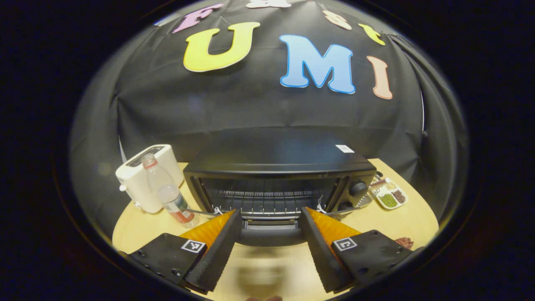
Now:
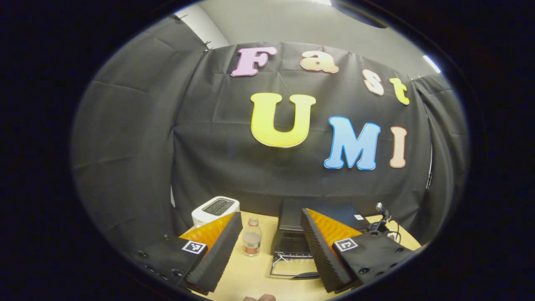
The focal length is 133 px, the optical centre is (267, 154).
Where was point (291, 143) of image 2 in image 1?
[229, 61]
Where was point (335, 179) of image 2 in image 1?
[300, 102]
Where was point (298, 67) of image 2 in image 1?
[243, 8]
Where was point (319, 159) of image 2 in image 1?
[273, 79]
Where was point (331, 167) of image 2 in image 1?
[292, 85]
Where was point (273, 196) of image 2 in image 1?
[219, 136]
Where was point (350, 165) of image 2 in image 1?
[319, 84]
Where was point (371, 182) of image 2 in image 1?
[353, 110]
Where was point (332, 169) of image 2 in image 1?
[293, 88]
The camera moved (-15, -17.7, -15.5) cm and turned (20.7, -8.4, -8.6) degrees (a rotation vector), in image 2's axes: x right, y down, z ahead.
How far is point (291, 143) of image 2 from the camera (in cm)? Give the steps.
Match in image 1: (229, 61)
Lens distortion: too large to triangulate
Estimated depth ≈ 66.6 cm
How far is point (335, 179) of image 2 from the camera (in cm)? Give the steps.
Match in image 1: (300, 102)
Lens distortion: too large to triangulate
Estimated depth ≈ 65.5 cm
